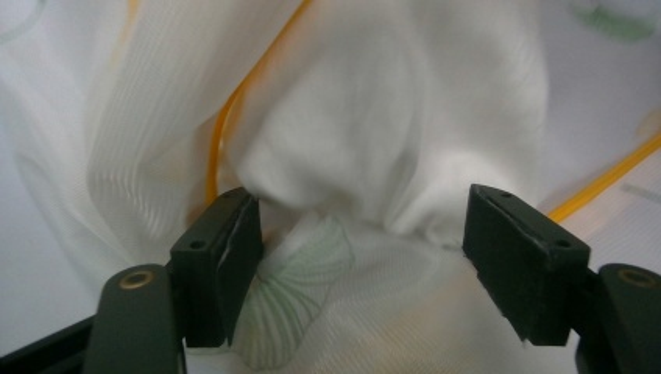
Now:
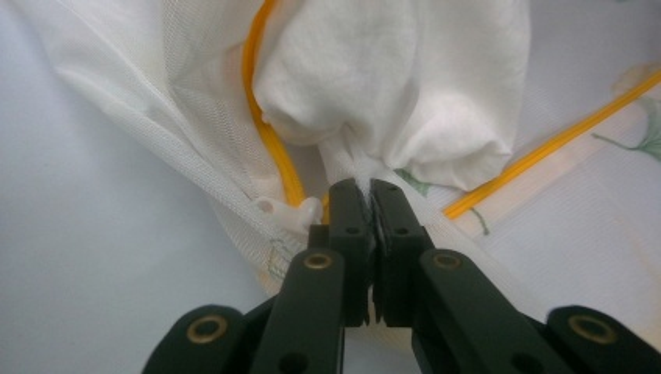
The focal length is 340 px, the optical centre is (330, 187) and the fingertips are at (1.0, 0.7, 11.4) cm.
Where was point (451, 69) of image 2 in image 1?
[458, 130]
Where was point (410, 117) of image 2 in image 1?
[411, 181]
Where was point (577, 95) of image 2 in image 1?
[600, 145]
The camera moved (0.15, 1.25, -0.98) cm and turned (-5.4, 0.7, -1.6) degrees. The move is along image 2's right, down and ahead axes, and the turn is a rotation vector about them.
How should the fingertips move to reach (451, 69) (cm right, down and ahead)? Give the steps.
In image 1: (458, 130)
Lens distortion: small
Corrected for the turn = (458, 130) rotated by (5.4, -0.7, 1.6) degrees = (458, 100)
Shift in y = 100 − 69 = 31 px
Pixels from centre = 100 − 187 = -87 px
Depth = (focal length × move down − pixels from centre × move ahead) / shift = (340 × 1.25 − (-87) × (-0.98)) / 31 = (425 − 85.26) / 31 = 339.74 / 31 = 11.0 cm
Right of the camera = (x − centre x) × depth / focal length = (451 − 330) × 11.0 / 340 = 3.9 cm
Down from the camera = (y − centre y) × depth / focal length = (69 − 187) × 11.0 / 340 = -3.8 cm
From the fingertips = (right, down, depth) − fingertips = (3.9, -3.8, 11.0) − (1.0, 0.7, 11.4) = (2.9, -4.5, -0.4) cm
Would closing now pinch that exact spot? no
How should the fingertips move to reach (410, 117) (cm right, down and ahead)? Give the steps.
In image 1: (411, 181)
Lens distortion: small
Corrected for the turn = (411, 181) rotated by (5.4, -0.7, 1.6) degrees = (408, 151)
Shift in y = 151 − 117 = 34 px
Pixels from centre = 151 − 187 = -36 px
Depth = (focal length × move down − pixels from centre × move ahead) / shift = (340 × 1.25 − (-36) × (-0.98)) / 34 = (425 − 35.28) / 34 = 389.72 / 34 = 11.5 cm
Right of the camera = (x − centre x) × depth / focal length = (410 − 330) × 11.5 / 340 = 2.7 cm
Down from the camera = (y − centre y) × depth / focal length = (117 − 187) × 11.5 / 340 = -2.4 cm
From the fingertips = (right, down, depth) − fingertips = (2.7, -2.4, 11.5) − (1.0, 0.7, 11.4) = (1.7, -3.1, 0.1) cm
Would closing now pinch that exact spot? no
